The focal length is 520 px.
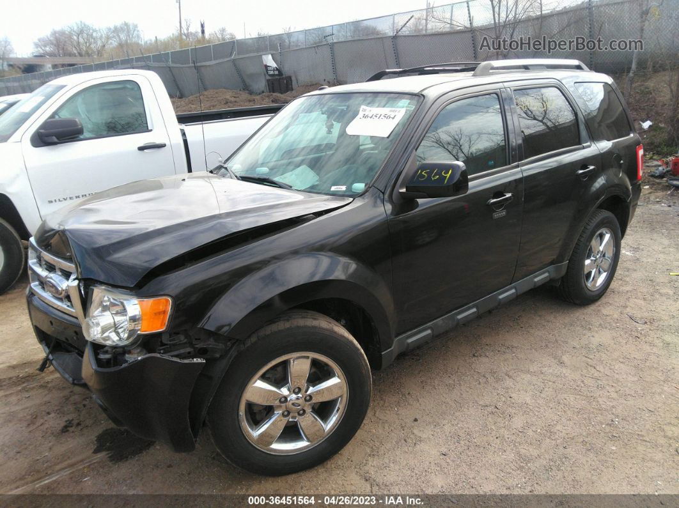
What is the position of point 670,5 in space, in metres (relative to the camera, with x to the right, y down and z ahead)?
(7.03, -5.29, 11.04)

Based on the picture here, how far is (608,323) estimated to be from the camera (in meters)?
4.23

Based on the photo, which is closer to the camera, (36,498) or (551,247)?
(36,498)

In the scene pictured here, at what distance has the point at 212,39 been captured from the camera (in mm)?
40156

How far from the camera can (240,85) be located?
23.7 metres

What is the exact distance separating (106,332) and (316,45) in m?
19.1

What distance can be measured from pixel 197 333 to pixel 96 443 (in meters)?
1.26

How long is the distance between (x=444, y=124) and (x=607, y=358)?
209 centimetres

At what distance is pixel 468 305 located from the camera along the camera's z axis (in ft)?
11.2

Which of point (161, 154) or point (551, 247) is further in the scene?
point (161, 154)

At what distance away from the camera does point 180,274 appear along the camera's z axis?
2.24 meters

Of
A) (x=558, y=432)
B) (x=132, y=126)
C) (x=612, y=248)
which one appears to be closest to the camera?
(x=558, y=432)

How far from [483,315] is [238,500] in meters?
2.66

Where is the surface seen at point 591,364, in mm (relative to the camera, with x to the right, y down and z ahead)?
(1782, 781, 3670)

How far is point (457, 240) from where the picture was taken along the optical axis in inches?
124

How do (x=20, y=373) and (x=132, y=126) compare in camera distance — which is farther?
(x=132, y=126)

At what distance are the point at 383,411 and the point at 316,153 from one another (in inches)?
65.6

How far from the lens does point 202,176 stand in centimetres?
361

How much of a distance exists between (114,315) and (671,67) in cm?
1158

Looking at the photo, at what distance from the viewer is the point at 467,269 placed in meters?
3.28

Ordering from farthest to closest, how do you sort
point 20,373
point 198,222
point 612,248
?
point 612,248, point 20,373, point 198,222

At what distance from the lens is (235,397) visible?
2355 mm

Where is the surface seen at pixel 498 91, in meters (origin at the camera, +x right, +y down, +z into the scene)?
(1.07, -1.10, 3.51)
